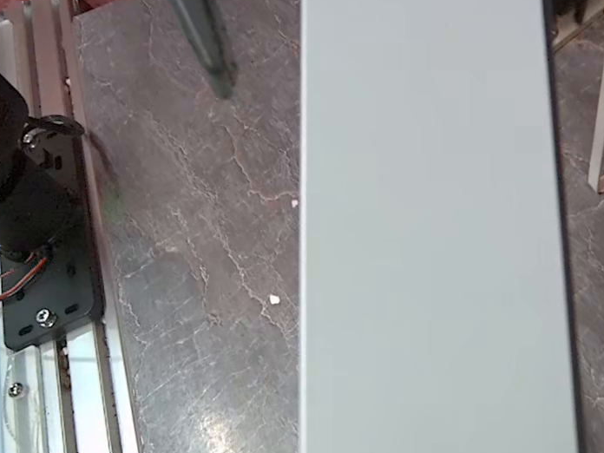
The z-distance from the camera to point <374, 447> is 8.2 centimetres.
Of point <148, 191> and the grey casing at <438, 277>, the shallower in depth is the grey casing at <438, 277>.
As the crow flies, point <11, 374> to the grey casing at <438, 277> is 47.5 centimetres.
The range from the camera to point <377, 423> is 8.3 centimetres.
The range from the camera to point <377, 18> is 9.6 centimetres.
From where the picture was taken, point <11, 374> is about 49.4 centimetres away.
